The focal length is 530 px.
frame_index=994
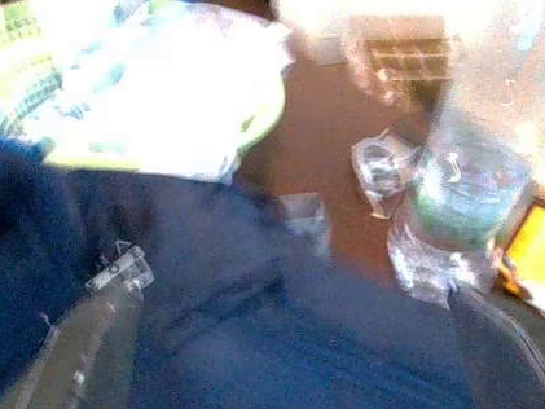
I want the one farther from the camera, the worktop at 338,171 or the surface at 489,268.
the worktop at 338,171

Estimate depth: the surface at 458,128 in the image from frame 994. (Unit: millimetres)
313 millimetres

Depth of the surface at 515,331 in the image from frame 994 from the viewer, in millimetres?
85 millimetres

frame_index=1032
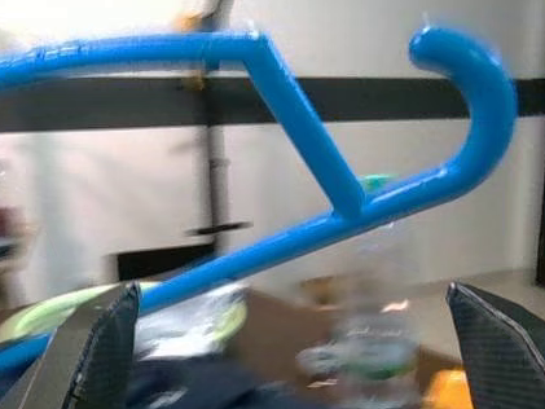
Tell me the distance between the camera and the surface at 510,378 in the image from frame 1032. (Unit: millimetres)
86 millimetres

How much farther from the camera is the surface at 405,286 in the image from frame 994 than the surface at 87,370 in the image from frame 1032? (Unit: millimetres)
290 millimetres

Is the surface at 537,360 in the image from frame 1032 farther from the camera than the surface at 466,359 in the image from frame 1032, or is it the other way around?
the surface at 466,359 in the image from frame 1032

